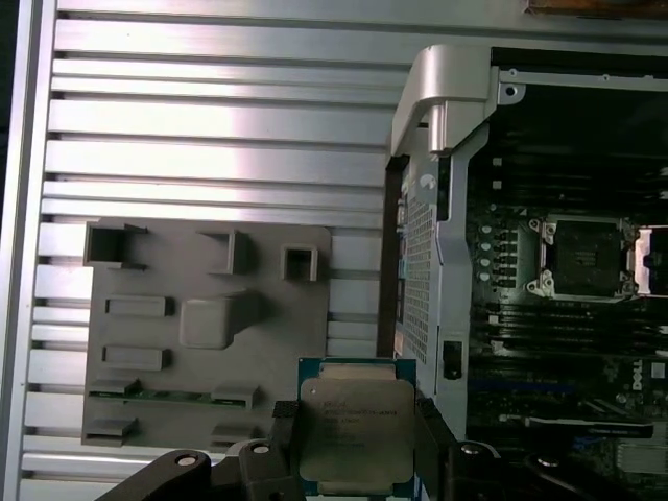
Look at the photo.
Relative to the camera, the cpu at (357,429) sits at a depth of 15.1 centimeters.
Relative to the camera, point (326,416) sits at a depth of 15.2 centimeters.
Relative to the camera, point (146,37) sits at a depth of 39.9 centimeters.
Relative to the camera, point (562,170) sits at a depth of 36.6 centimeters.
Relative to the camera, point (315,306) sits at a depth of 37.9 centimeters.
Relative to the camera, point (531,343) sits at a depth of 36.0 centimeters.
